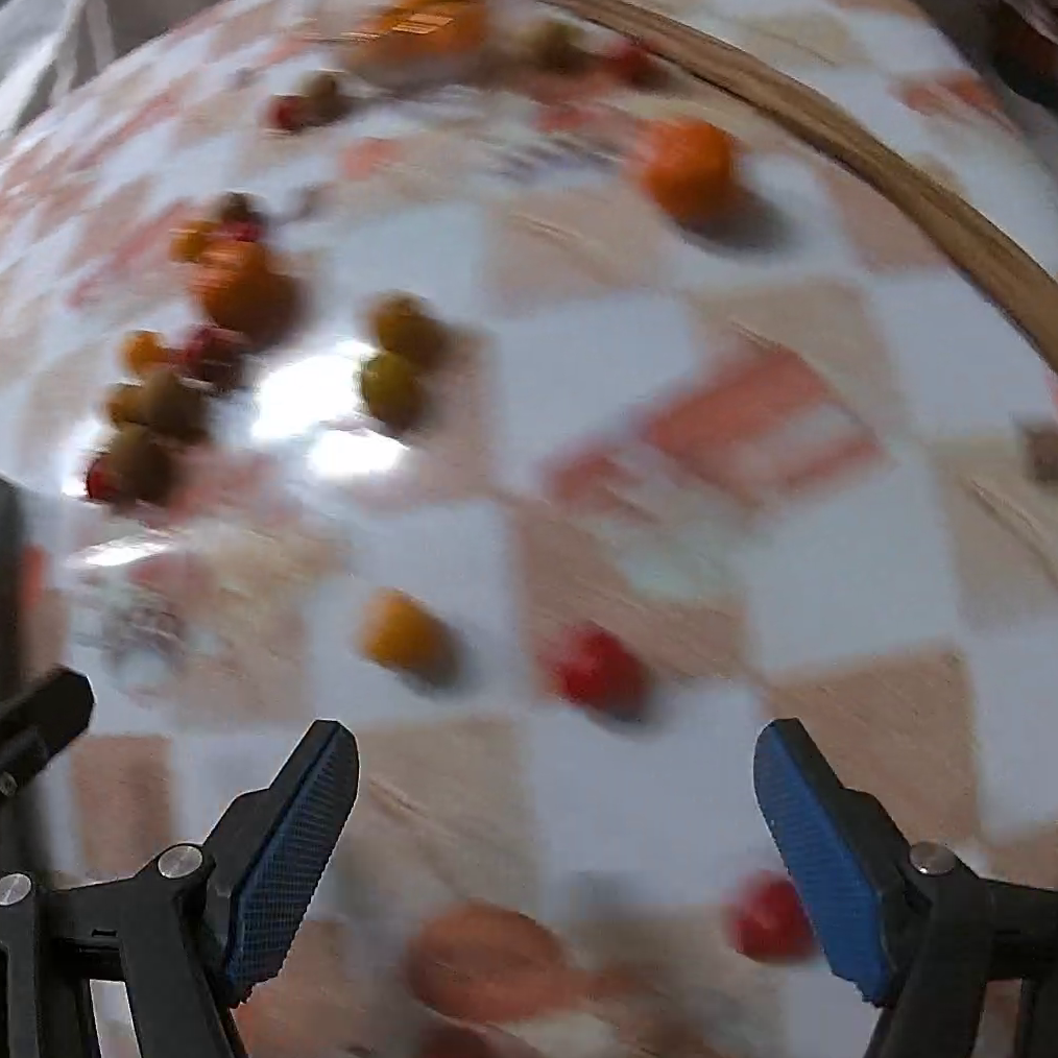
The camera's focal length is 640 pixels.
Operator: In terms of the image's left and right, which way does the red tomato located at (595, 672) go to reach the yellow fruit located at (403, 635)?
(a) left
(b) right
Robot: (a) left
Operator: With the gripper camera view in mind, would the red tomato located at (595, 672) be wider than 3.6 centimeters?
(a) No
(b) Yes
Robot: (a) No
